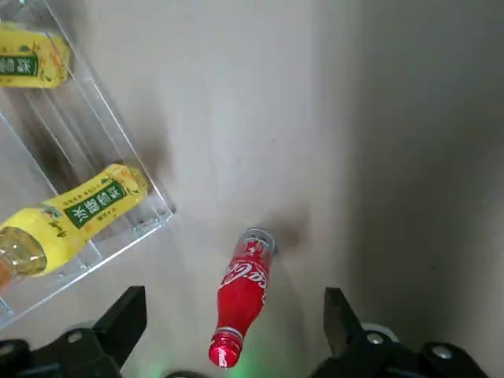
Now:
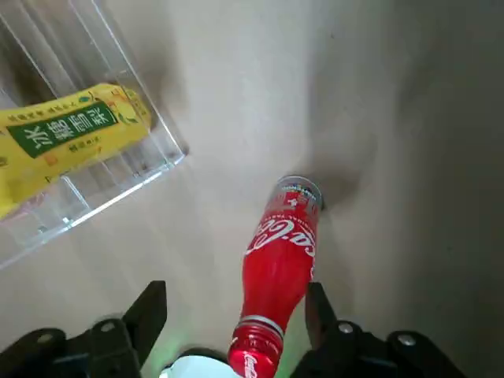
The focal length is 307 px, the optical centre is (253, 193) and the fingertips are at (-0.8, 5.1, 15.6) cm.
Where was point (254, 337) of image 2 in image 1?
[224, 339]
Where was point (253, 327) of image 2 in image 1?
[224, 334]
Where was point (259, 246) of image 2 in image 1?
[228, 282]
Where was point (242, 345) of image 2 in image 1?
[217, 344]
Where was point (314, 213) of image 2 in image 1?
[267, 257]
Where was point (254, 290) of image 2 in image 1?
[225, 311]
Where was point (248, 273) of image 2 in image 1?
[221, 300]
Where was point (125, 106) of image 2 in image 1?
[131, 182]
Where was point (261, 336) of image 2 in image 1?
[228, 339]
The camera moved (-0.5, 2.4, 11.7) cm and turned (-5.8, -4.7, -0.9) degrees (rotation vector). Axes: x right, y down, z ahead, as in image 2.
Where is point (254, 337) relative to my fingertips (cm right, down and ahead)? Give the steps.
Match in image 1: (224, 339)
Lens distortion: small
Corrected for the turn = (224, 339) rotated by (5.8, 4.7, 0.9) degrees = (248, 302)
Disparity in y = 302 - 337 = -35 px
Pixels from centre = 302 - 193 = 109 px
Depth = (focal length * move down - pixels from centre * move ahead) / disparity = (307 * 2.4 - 109 * 11.7) / (-35) = (736.8 - 1275.3) / (-35) = -538.5 / (-35) = 15.4 cm
Right of the camera = (x - centre x) * depth / focal length = (254 - 253) * 15.4 / 307 = 0.1 cm
Down from the camera = (y - centre y) * depth / focal length = (337 - 193) * 15.4 / 307 = 7.2 cm
Offset = (right, down, depth) - fingertips = (0.1, 7.2, 15.4) - (-0.8, 5.1, 15.6) = (0.9, 2.1, -0.2) cm
Between the fingers? no
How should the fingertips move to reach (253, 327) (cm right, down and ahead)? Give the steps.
Match in image 1: (224, 334)
Lens distortion: small
Corrected for the turn = (224, 334) rotated by (5.8, 4.7, 0.9) degrees = (248, 297)
Disparity in y = 297 - 327 = -30 px
Pixels from centre = 297 - 193 = 104 px
Depth = (focal length * move down - pixels from centre * move ahead) / disparity = (307 * 2.4 - 104 * 11.7) / (-30) = (736.8 - 1216.8) / (-30) = -480 / (-30) = 16.0 cm
Right of the camera = (x - centre x) * depth / focal length = (253 - 253) * 16.0 / 307 = 0.0 cm
Down from the camera = (y - centre y) * depth / focal length = (327 - 193) * 16.0 / 307 = 7.0 cm
Offset = (right, down, depth) - fingertips = (0.0, 7.0, 16.0) - (-0.8, 5.1, 15.6) = (0.8, 1.9, 0.4) cm
Between the fingers? no
